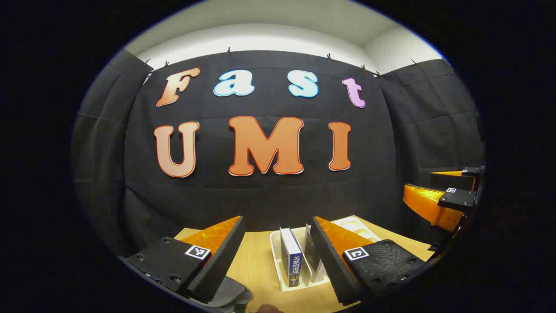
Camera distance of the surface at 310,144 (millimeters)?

726mm

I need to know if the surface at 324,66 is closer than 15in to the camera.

Nope

